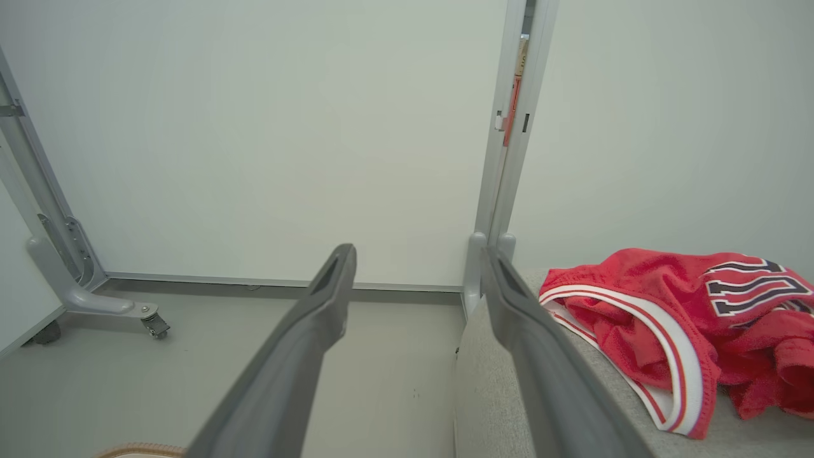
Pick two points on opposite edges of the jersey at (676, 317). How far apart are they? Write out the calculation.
Physical size ≈ 13.9 cm
Endpoints: (676, 254), (676, 433)
Size in pixels = 433 - 254 = 179 px
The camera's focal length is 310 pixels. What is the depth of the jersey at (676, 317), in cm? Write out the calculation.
Depth = focal length × physical size / size in pixels = 310 × 13.9 / 179 = 24.1 cm
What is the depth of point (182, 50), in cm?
54.8
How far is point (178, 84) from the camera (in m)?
0.575
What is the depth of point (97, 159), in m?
0.641
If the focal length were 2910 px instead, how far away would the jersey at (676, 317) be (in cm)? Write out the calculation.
Depth = focal length × physical size / size in pixels = 2910 × 13.9 / 179 = 226.0 cm
